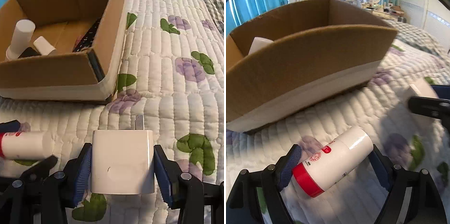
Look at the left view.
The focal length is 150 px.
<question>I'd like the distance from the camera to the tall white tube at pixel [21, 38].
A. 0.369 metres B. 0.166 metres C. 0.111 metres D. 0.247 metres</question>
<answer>B</answer>
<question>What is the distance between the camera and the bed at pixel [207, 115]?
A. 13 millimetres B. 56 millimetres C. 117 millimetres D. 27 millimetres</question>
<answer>C</answer>
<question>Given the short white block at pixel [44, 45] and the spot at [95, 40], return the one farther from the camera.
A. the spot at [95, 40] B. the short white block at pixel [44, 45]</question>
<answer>B</answer>
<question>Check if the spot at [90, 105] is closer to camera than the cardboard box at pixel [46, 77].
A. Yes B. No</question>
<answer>B</answer>
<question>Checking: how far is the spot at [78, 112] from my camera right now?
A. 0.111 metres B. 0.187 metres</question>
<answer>B</answer>
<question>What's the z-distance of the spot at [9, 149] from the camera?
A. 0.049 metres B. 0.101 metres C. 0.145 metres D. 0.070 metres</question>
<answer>C</answer>
